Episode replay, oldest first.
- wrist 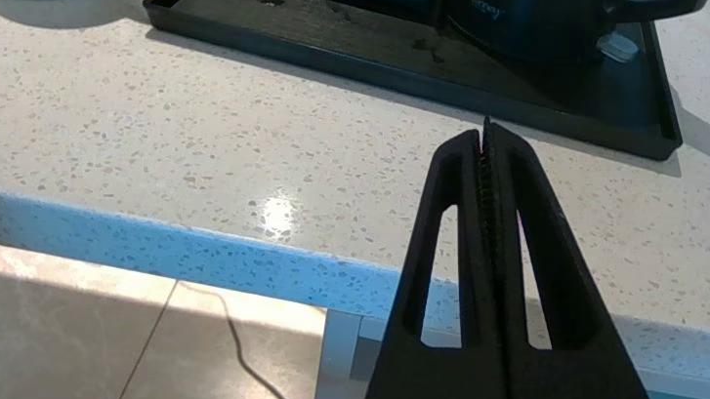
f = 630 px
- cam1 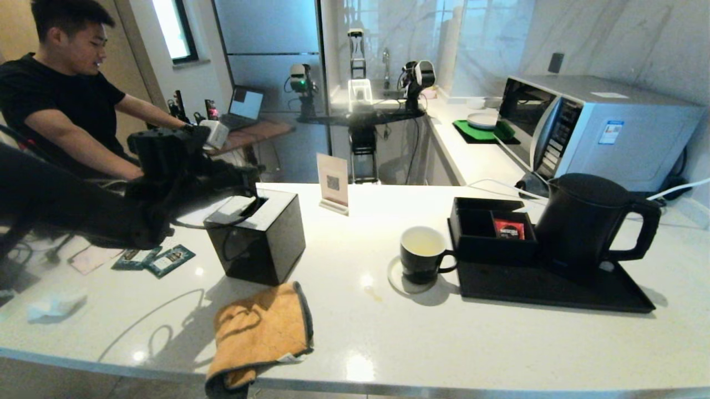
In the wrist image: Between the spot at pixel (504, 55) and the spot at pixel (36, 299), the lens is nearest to the spot at pixel (504, 55).
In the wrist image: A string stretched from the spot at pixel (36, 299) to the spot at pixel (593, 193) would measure 117.2 centimeters.
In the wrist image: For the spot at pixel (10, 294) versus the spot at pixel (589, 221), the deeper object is the spot at pixel (10, 294).
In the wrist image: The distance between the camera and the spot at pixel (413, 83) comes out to 36.8 centimeters.
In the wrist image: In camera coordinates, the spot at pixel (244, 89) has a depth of 35.9 centimeters.
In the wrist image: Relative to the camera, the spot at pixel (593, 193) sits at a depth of 34.1 centimeters.
